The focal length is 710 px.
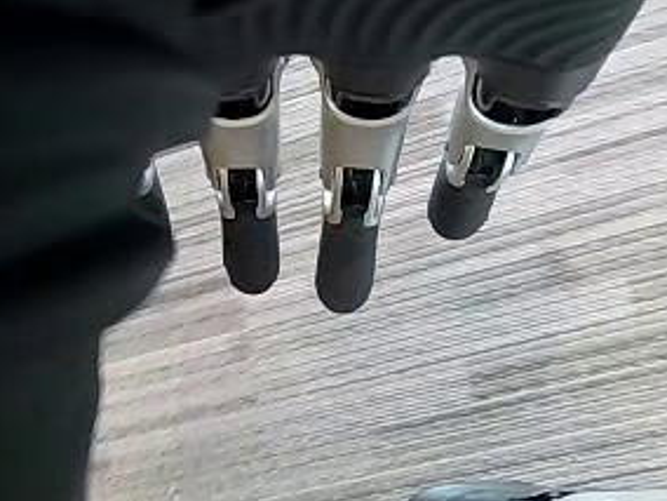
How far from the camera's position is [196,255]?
25.18 inches

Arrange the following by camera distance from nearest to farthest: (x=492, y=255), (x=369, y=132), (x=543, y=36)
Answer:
1. (x=543, y=36)
2. (x=369, y=132)
3. (x=492, y=255)

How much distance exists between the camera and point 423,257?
59.2 centimetres

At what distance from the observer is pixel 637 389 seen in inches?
20.52

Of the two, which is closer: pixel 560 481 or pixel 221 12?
pixel 221 12

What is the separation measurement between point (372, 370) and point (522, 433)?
12.4 centimetres

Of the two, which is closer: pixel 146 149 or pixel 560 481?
pixel 146 149

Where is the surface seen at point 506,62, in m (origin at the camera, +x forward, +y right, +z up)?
(0.088, 0.020, 0.022)

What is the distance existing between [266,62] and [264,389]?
0.53 m

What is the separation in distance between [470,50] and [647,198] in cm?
53.5

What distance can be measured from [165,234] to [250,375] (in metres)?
0.54

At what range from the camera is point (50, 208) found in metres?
0.05

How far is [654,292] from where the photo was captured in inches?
21.35

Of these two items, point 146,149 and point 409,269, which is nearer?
point 146,149

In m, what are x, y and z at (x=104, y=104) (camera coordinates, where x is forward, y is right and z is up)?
(0.048, -0.015, 0.010)

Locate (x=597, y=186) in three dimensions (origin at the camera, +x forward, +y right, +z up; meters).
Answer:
(0.579, 0.208, 0.049)

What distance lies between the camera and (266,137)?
0.402 ft

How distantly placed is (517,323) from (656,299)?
100 mm

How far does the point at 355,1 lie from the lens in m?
0.07

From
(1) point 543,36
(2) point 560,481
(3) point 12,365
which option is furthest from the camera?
(2) point 560,481

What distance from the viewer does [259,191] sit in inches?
5.44

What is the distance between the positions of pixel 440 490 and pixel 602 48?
0.47 metres

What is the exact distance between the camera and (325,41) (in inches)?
2.92
